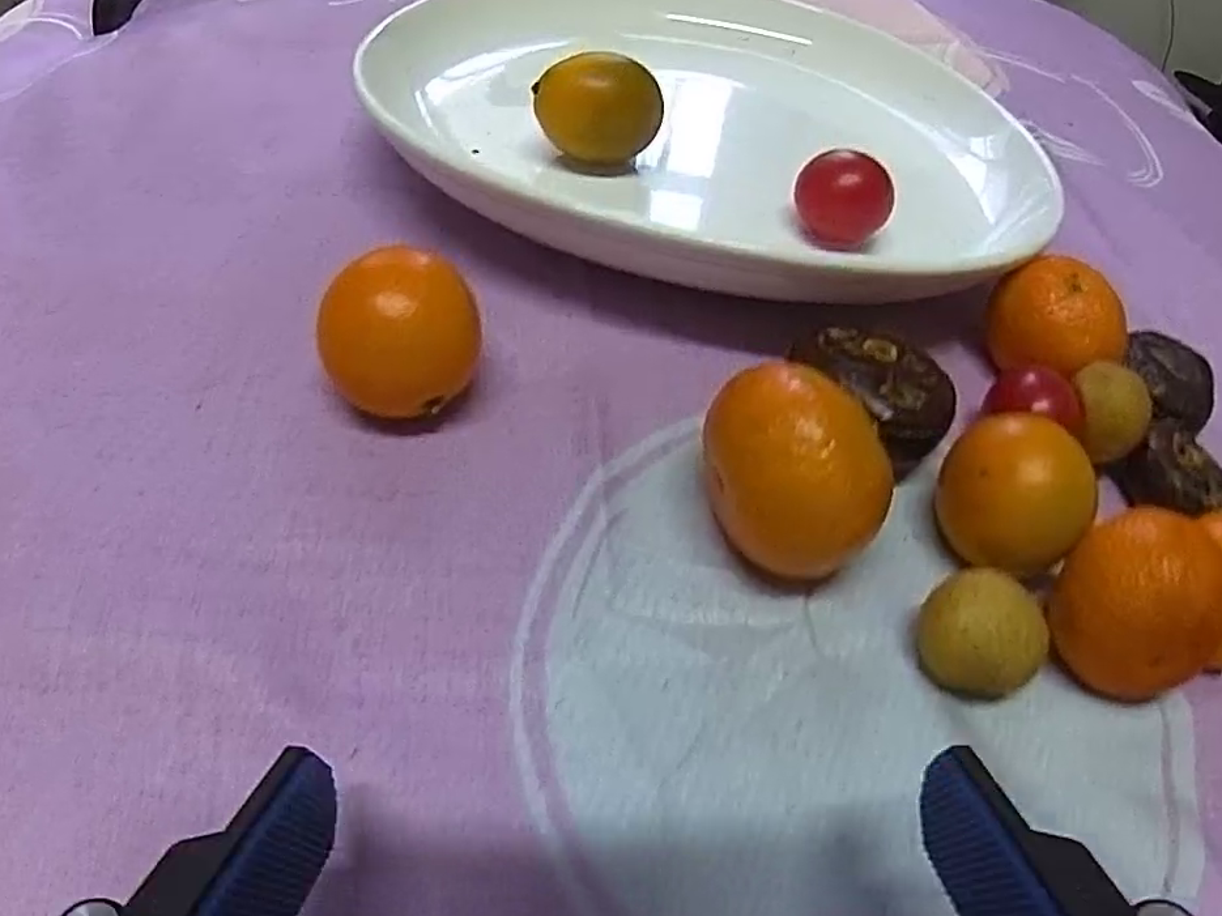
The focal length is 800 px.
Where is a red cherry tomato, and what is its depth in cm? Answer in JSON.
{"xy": [844, 187], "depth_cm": 21.4}
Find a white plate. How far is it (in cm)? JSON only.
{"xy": [771, 81], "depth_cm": 30.7}
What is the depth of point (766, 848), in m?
0.13
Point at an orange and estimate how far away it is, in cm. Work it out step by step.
Location: (793, 459)
Edges: (716, 394), (866, 544)
Span in the image = √((866 - 716)² + (544 - 394)²) = 212 px
Physical span ≈ 4.1 cm
Distance = focal length · physical span / span in the image = 800 · 4.1 / 212 = 15.5 cm
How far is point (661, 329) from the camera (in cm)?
20.7
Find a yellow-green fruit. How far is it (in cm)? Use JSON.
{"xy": [982, 635], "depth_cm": 14.6}
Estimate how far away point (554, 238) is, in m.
0.19
